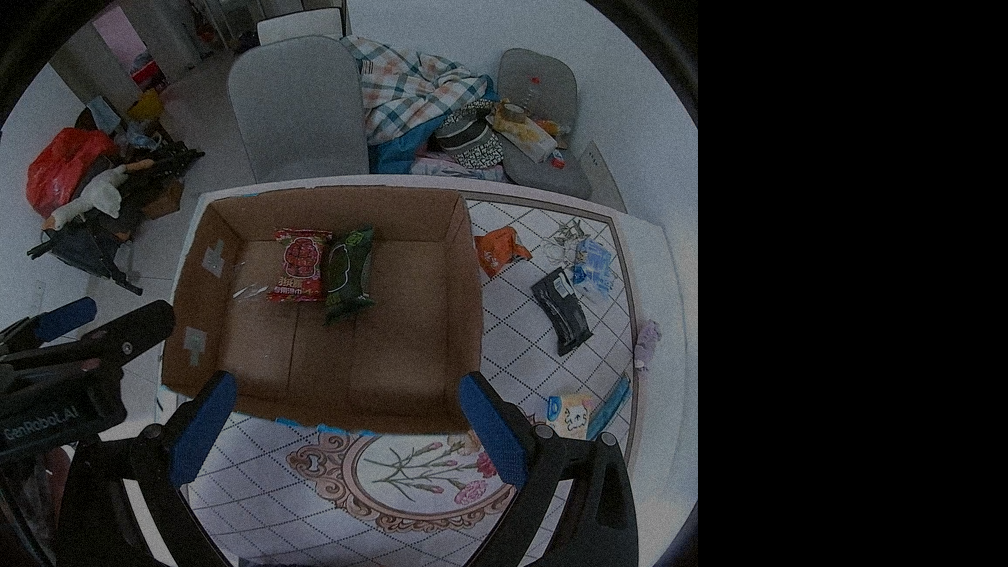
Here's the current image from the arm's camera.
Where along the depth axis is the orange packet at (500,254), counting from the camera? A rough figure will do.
~320 mm
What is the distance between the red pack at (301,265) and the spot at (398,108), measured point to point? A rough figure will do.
~681 mm
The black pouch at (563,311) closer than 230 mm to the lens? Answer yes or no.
no
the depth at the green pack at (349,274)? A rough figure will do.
~315 mm
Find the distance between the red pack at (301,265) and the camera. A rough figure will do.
~357 mm
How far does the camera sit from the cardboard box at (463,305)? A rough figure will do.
~273 mm
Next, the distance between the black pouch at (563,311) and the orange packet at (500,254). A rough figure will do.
~138 mm
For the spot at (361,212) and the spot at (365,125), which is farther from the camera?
the spot at (365,125)
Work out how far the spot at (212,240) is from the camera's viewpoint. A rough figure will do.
~346 mm
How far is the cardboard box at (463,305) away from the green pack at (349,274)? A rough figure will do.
~134 mm
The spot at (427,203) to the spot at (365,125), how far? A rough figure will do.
~539 mm
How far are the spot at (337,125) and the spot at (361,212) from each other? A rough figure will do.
~528 mm
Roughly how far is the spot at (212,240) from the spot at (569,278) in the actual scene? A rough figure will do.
~561 mm
